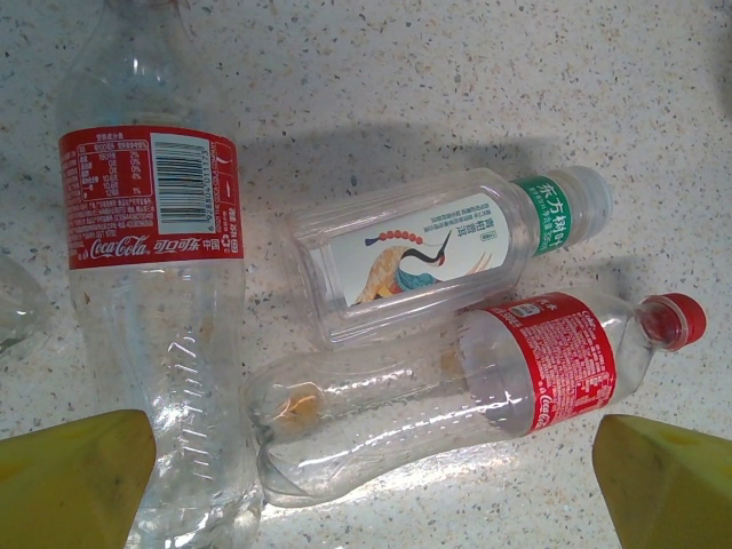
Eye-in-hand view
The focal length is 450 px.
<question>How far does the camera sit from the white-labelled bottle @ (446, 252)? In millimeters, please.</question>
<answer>179mm</answer>
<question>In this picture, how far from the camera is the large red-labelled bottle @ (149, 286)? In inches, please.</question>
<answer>5.8in</answer>
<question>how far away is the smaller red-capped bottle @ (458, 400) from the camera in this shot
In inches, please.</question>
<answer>7.4in</answer>
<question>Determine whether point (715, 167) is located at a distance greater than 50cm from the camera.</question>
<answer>no</answer>
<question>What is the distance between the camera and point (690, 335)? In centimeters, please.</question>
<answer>23.6cm</answer>
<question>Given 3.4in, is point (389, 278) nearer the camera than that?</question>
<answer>no</answer>
